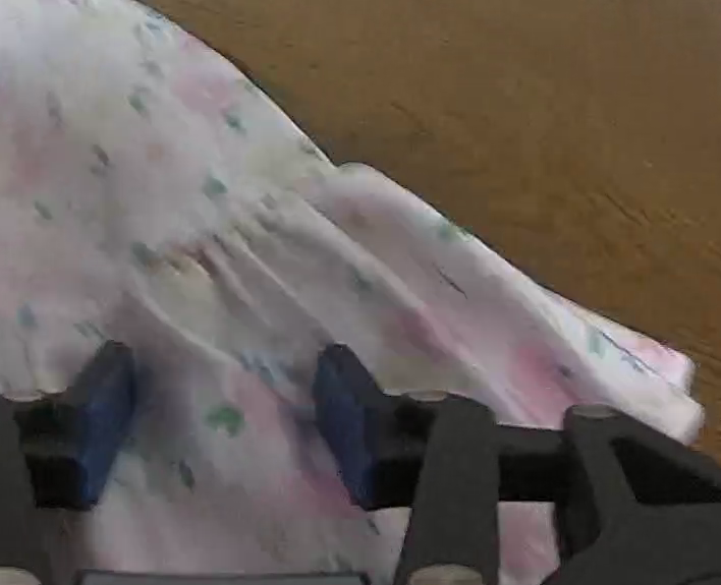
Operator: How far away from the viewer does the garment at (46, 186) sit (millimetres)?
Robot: 156 millimetres
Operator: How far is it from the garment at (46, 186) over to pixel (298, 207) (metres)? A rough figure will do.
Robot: 0.06 metres
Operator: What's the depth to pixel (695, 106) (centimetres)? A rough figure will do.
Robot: 31 centimetres
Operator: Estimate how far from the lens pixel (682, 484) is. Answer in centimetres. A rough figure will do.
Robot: 8 centimetres
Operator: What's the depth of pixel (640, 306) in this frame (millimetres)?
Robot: 227 millimetres
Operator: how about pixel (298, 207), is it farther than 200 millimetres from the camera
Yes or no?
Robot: No
